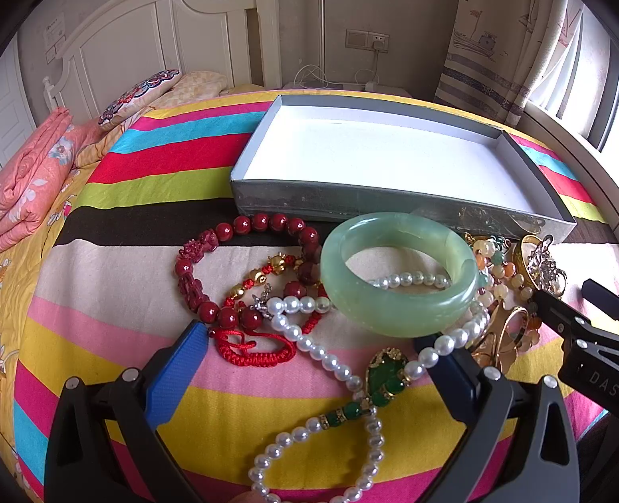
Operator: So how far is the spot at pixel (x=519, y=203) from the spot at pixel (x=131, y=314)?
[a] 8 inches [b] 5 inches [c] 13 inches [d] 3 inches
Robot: c
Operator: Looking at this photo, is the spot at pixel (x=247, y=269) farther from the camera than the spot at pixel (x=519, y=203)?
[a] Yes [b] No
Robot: b
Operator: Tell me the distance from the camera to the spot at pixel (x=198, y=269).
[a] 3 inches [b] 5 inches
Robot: b
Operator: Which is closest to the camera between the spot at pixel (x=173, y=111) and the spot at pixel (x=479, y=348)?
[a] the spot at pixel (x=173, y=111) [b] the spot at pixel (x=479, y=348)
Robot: b
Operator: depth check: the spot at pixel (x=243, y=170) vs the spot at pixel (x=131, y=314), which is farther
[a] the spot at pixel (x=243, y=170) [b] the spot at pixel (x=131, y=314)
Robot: a
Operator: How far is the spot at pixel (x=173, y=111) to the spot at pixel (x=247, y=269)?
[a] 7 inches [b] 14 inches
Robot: b
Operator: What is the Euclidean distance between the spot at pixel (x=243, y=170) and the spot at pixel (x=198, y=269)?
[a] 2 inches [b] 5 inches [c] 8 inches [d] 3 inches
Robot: d
